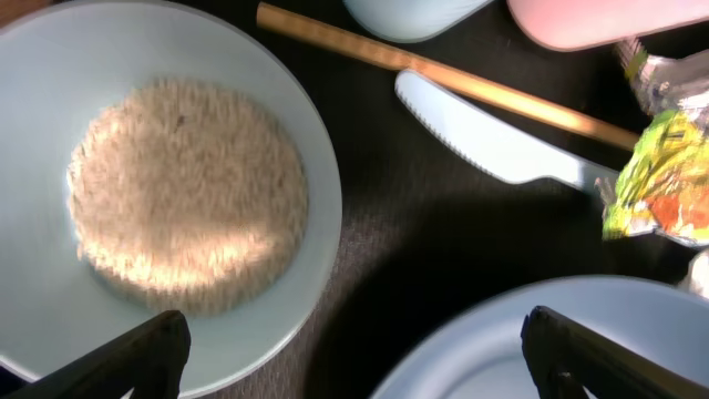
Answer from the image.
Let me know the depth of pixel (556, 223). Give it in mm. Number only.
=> 166
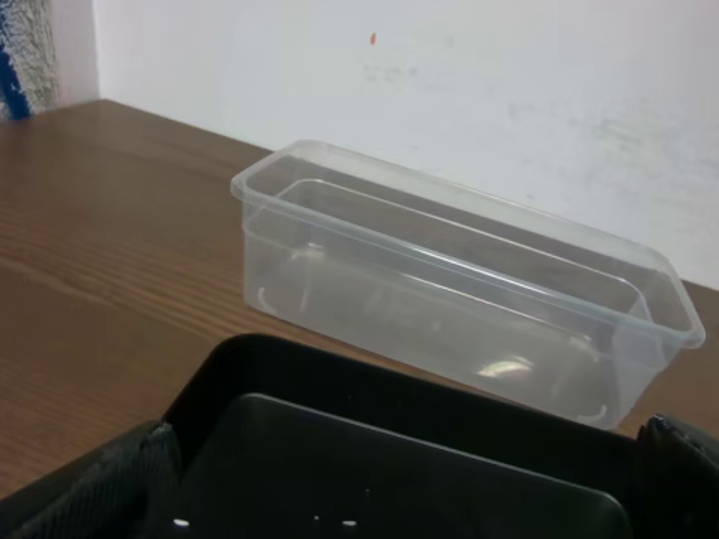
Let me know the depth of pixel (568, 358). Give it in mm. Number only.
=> 304
